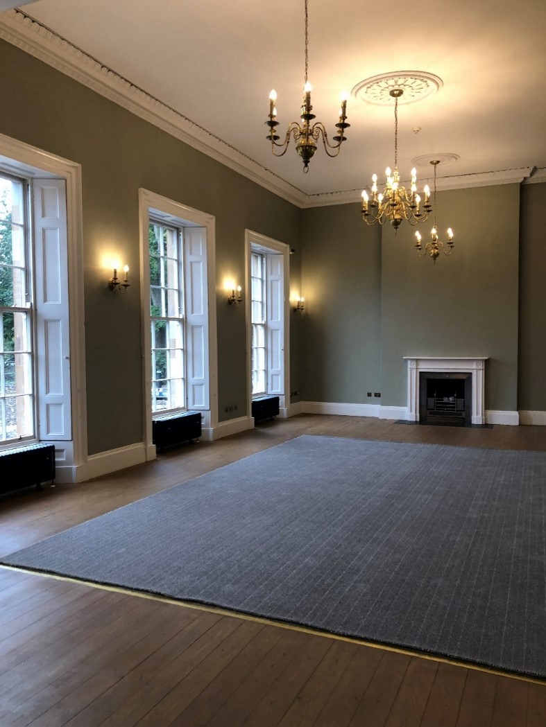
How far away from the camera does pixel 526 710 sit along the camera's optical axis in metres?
2.22

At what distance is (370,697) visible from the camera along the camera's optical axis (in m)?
2.32

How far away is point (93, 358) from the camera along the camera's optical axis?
19.7 feet

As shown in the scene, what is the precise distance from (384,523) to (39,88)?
4.83 metres

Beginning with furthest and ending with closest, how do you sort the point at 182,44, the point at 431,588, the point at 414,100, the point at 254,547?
the point at 414,100
the point at 182,44
the point at 254,547
the point at 431,588

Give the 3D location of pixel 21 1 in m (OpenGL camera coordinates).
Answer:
(-1.04, 1.50, -2.43)

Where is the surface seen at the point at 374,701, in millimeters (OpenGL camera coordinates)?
(399, -1330, -2303)

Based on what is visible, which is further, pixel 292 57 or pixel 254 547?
pixel 292 57

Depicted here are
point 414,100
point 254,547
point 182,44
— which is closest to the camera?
point 254,547

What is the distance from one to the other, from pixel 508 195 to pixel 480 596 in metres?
8.08

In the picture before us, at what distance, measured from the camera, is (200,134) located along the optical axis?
7.57m

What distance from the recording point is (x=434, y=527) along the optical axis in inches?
172

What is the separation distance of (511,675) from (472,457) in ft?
15.4

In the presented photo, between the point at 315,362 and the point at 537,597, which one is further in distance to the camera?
the point at 315,362

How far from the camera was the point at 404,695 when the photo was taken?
2.33 meters

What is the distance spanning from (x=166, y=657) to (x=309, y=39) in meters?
5.08

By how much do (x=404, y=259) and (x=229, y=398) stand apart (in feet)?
13.5

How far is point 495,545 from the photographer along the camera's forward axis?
13.0 ft

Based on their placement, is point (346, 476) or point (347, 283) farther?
point (347, 283)

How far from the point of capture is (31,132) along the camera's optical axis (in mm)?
5246

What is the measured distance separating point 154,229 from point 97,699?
617 centimetres

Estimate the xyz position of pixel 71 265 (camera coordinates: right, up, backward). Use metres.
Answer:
(-1.97, 0.95, -5.71)

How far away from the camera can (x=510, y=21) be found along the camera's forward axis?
4949 millimetres
